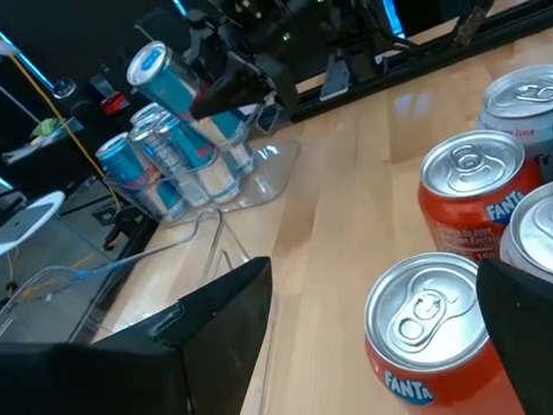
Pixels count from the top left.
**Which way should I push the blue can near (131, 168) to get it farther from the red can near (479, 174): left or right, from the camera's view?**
left

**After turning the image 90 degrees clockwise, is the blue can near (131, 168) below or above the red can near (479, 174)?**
above

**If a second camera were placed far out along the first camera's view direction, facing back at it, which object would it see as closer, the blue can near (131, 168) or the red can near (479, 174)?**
the blue can

